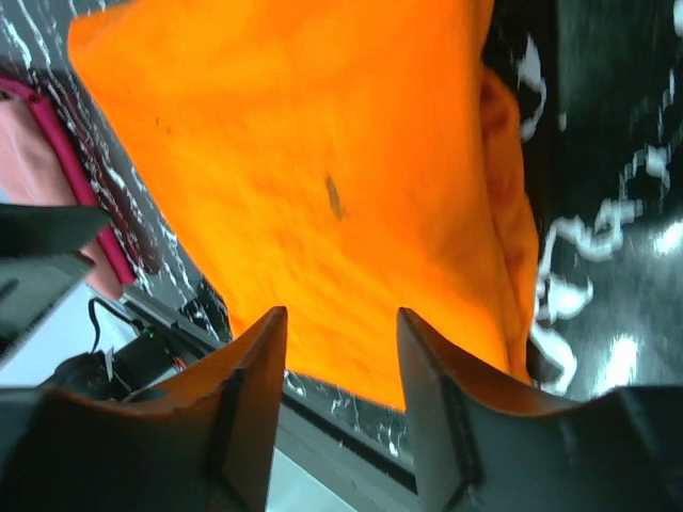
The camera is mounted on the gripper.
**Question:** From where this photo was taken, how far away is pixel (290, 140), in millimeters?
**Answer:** Looking through the camera, pixel (290, 140) is about 171 millimeters away.

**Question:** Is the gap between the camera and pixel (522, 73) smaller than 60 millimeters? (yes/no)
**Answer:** No.

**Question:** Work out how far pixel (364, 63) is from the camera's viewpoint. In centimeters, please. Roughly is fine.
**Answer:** In this image, the depth of pixel (364, 63) is roughly 13 centimeters.

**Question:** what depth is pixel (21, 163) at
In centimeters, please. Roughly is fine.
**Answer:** The depth of pixel (21, 163) is 42 centimeters.

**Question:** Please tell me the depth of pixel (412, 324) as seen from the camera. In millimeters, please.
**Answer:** Pixel (412, 324) is at a depth of 120 millimeters.

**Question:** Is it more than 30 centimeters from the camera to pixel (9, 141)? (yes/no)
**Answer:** Yes.

